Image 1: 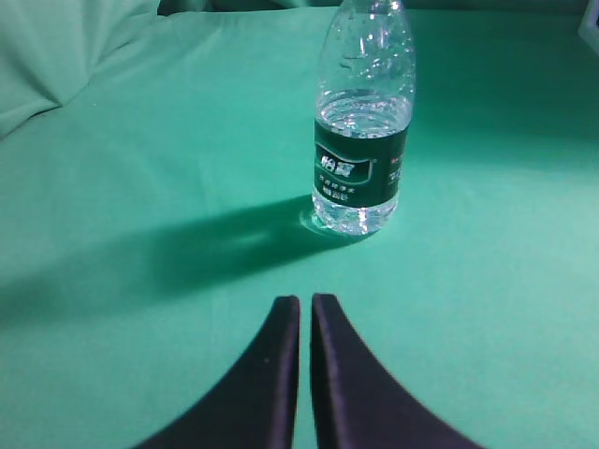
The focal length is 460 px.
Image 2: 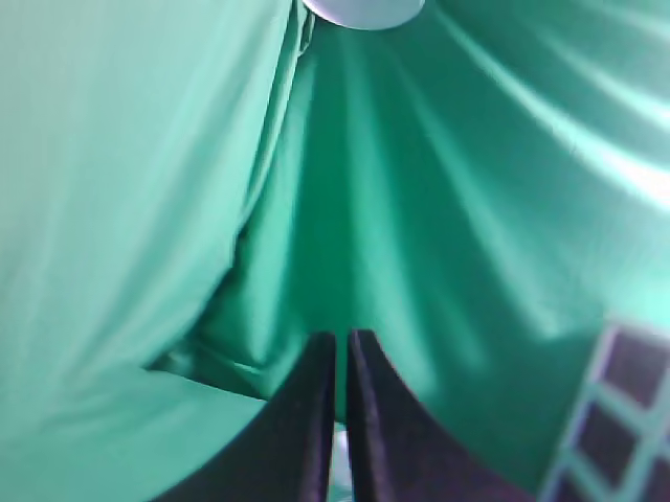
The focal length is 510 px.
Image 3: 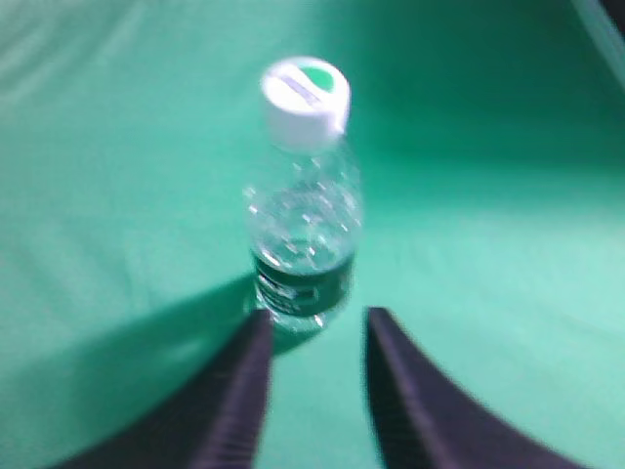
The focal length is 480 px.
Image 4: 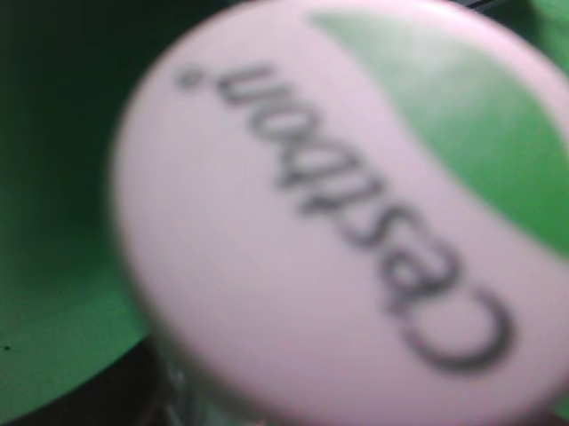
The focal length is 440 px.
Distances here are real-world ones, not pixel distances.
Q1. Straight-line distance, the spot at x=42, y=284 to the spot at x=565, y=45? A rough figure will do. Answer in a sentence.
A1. The spot at x=42, y=284 and the spot at x=565, y=45 sit about 60 centimetres from each other.

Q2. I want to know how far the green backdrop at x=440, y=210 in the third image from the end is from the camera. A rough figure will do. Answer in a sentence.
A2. The camera sees the green backdrop at x=440, y=210 in the third image from the end at a depth of 76 centimetres.

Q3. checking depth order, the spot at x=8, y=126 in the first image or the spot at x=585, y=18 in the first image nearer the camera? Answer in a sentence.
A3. Comparing the spot at x=8, y=126 in the first image and the spot at x=585, y=18 in the first image, the smaller distance from the camera belongs to the spot at x=8, y=126 in the first image.

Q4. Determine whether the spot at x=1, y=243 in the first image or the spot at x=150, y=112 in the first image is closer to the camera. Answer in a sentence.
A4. The nearer to the camera, of the spot at x=1, y=243 in the first image and the spot at x=150, y=112 in the first image, is the spot at x=1, y=243 in the first image.

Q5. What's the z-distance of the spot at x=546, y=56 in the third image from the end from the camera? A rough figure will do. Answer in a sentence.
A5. By my estimate, the spot at x=546, y=56 in the third image from the end is 69 centimetres from the camera.

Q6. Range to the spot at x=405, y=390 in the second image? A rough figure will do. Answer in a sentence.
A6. The spot at x=405, y=390 in the second image has a depth from the camera of 9 centimetres.

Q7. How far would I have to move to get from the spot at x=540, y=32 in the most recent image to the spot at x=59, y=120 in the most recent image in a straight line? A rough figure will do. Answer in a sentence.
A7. The vector from the spot at x=540, y=32 in the most recent image to the spot at x=59, y=120 in the most recent image has a length of 55 centimetres.

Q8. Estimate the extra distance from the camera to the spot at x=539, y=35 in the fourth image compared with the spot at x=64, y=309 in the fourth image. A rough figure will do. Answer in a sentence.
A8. The front-to-back separation from the spot at x=64, y=309 in the fourth image back to the spot at x=539, y=35 in the fourth image is 15 centimetres.

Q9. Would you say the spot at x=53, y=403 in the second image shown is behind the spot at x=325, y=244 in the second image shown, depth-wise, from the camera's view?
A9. No.

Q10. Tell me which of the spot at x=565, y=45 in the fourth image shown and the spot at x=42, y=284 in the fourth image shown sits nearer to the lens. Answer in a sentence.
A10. Of the two, the spot at x=565, y=45 in the fourth image shown and the spot at x=42, y=284 in the fourth image shown, the one nearest the camera is the spot at x=42, y=284 in the fourth image shown.

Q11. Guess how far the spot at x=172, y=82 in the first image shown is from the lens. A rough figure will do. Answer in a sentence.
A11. The spot at x=172, y=82 in the first image shown lies at roughly 53 centimetres from the camera.

